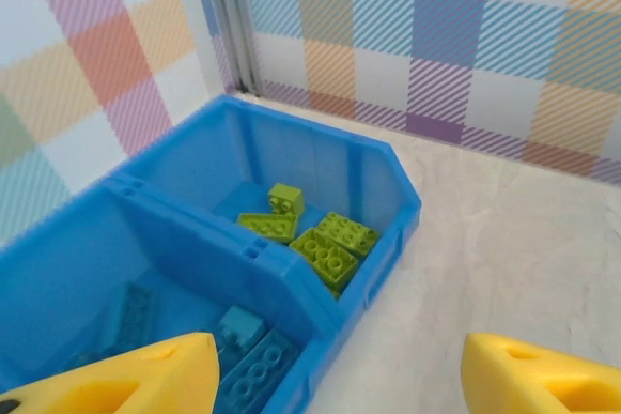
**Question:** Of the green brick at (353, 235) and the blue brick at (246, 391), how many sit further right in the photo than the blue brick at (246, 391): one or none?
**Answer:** One

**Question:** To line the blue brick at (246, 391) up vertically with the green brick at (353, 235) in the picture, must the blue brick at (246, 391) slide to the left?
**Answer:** No

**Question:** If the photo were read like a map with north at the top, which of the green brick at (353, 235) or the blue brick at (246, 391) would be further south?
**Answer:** The blue brick

